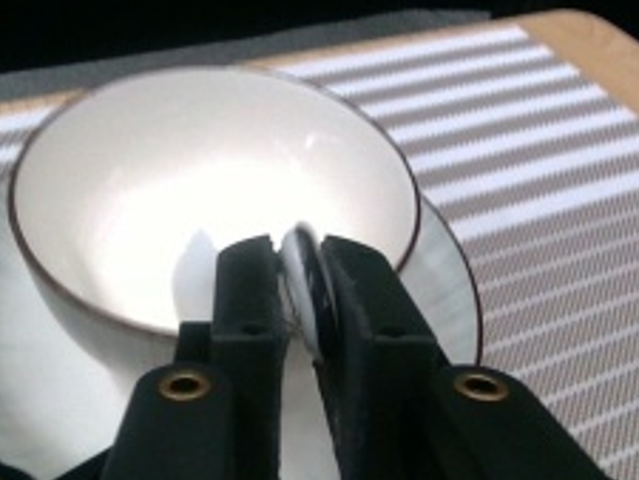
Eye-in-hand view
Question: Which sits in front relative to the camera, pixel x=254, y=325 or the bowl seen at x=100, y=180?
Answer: Pixel x=254, y=325

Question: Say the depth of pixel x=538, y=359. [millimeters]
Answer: 241 millimeters

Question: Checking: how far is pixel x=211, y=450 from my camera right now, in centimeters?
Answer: 5.9 centimeters

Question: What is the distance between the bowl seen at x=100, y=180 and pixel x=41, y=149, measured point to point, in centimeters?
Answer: 2.7 centimeters

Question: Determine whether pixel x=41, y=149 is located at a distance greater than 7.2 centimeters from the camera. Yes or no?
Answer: Yes

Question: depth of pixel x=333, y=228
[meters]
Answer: 0.205 meters

